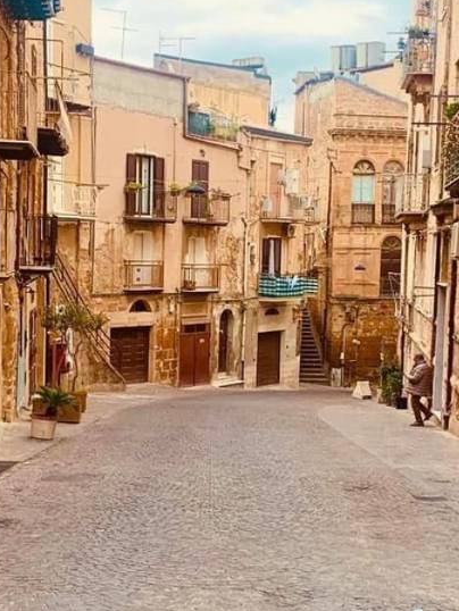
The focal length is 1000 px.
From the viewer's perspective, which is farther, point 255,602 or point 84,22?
point 84,22

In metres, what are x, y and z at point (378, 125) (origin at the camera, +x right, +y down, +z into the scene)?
(6.78, -8.16, 46.20)

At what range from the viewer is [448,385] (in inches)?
861

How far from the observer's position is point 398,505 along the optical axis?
11.1 m

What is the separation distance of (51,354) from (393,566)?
19.8m

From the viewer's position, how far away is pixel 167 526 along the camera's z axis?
9817mm

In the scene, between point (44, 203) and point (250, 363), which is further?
point (250, 363)

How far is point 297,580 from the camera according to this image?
305 inches

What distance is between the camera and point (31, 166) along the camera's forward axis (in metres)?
23.8

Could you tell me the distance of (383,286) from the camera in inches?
1830

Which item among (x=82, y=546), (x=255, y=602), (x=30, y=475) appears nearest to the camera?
(x=255, y=602)

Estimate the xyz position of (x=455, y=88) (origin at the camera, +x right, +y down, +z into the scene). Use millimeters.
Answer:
(5088, -4896, 23021)

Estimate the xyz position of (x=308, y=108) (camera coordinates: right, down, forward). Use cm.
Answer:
(402, -1003, 5183)

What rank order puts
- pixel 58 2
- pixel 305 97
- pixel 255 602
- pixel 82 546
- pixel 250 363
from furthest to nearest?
1. pixel 305 97
2. pixel 250 363
3. pixel 58 2
4. pixel 82 546
5. pixel 255 602

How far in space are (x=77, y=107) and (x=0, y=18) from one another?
1220 centimetres

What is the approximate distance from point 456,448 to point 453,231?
5431 mm

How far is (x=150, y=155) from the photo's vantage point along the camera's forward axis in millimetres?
35554

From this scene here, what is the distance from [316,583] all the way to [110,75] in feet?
97.0

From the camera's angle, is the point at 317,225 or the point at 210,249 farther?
the point at 317,225

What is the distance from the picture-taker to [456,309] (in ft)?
69.5

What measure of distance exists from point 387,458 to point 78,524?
670cm

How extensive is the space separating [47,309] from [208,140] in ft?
47.9

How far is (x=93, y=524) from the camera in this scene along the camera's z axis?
9.95 m
